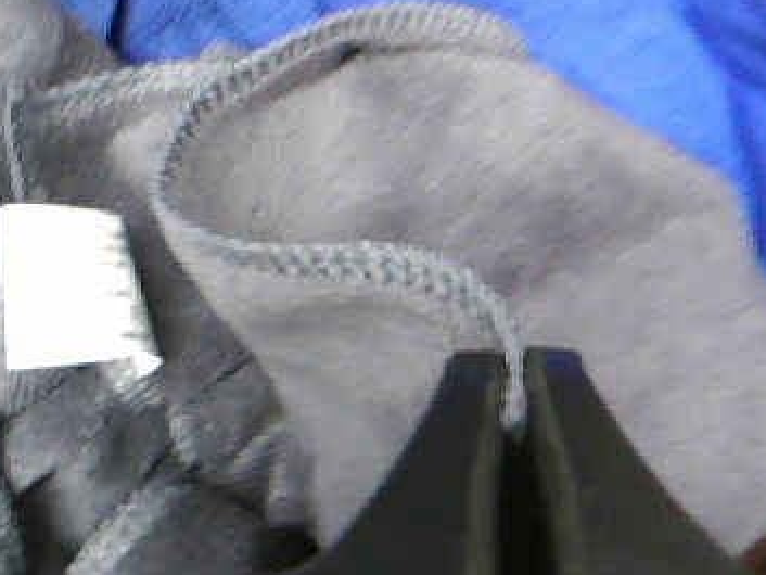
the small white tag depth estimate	18.0 centimeters
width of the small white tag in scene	2.3 centimeters
